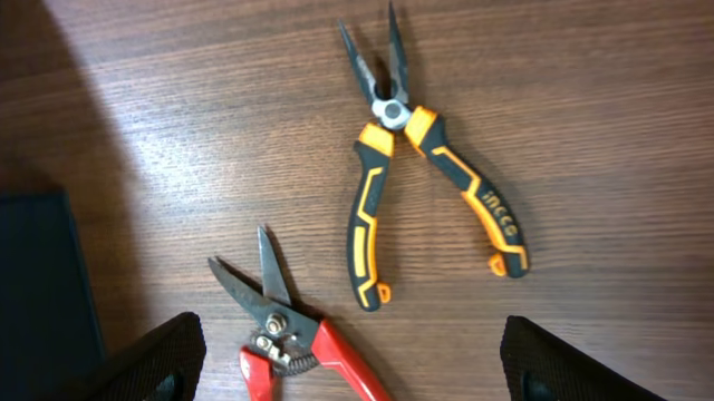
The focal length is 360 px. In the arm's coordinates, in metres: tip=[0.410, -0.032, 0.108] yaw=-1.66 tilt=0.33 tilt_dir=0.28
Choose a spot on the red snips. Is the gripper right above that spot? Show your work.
Red snips: pixel (297, 328)
Going straight down, the gripper lands at: (377, 240)
Gap right in the picture ≈ -0.048 m
Gap up in the picture ≈ -0.058 m
Picture right, in the arm's axes = (cos(yaw), sin(yaw)) = (cos(-1.66), sin(-1.66)) = (-0.089, -0.996)
Picture up, in the arm's axes = (-sin(yaw), cos(yaw)) = (0.996, -0.089)
Move = gap right · picture right + gap up · picture up = -0.048 · (-0.089, -0.996) + (-0.058) · (0.996, -0.089) = (-0.053, 0.053) m
New position = tip + move = (0.410, -0.032) + (-0.053, 0.053) = (0.357, 0.021) m
Distance to move = √((-0.053)² + 0.053²) = 0.075 m
Lined up (within 0.02 m)? 0.075 ≥ 0.02, so no
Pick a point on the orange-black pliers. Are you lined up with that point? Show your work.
Orange-black pliers: pixel (453, 168)
Going straight down, the gripper lands at: (377, 240)
Gap right in the picture ≈ 0.038 m
Gap up in the picture ≈ 0.040 m
Picture right, in the arm's axes = (cos(yaw), sin(yaw)) = (cos(-1.66), sin(-1.66)) = (-0.089, -0.996)
Picture up, in the arm's axes = (-sin(yaw), cos(yaw)) = (0.996, -0.089)
Move = gap right · picture right + gap up · picture up = 0.038 · (-0.089, -0.996) + 0.040 · (0.996, -0.089) = (0.036, -0.041) m
New position = tip + move = (0.410, -0.032) + (0.036, -0.041) = (0.446, -0.073) m
Distance to move = √(0.036² + (-0.041)²) = 0.055 m
Lined up (within 0.02 m)? 0.055 ≥ 0.02, so no
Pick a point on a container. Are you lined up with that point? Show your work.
Container: pixel (32, 291)
Going straight down, the gripper lands at: (377, 240)
Gap right in the picture ≈ -0.207 m
Gap up in the picture ≈ -0.038 m
Picture right, in the arm's axes = (cos(yaw), sin(yaw)) = (cos(-1.66), sin(-1.66)) = (-0.089, -0.996)
Picture up, in the arm's axes = (-sin(yaw), cos(yaw)) = (0.996, -0.089)
Move = gap right · picture right + gap up · picture up = -0.207 · (-0.089, -0.996) + (-0.038) · (0.996, -0.089) = (-0.019, 0.210) m
New position = tip + move = (0.410, -0.032) + (-0.019, 0.210) = (0.391, 0.178) m
Distance to move = √((-0.019)² + 0.210²) = 0.211 m
Lined up (within 0.02 m)? 0.211 ≥ 0.02, so no
